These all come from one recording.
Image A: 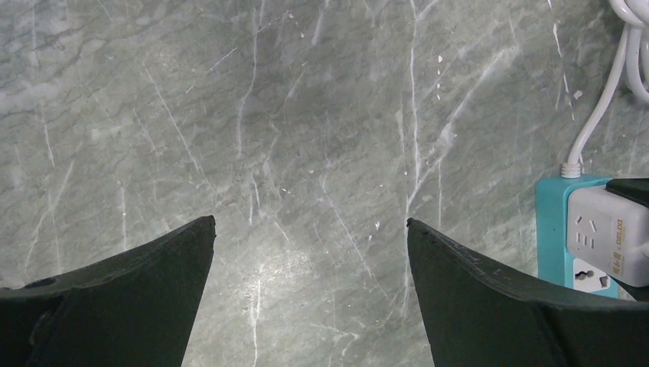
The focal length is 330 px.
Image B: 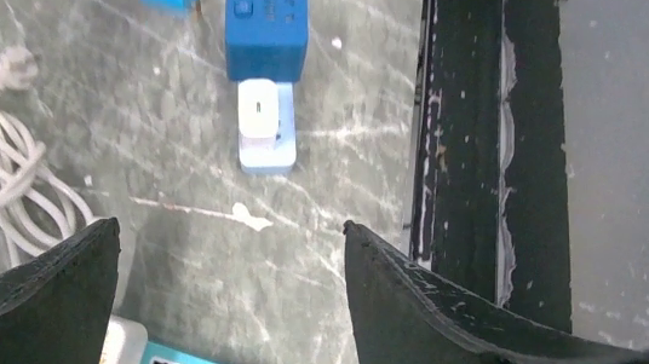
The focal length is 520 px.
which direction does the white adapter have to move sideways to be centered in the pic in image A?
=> left
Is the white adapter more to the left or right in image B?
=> left
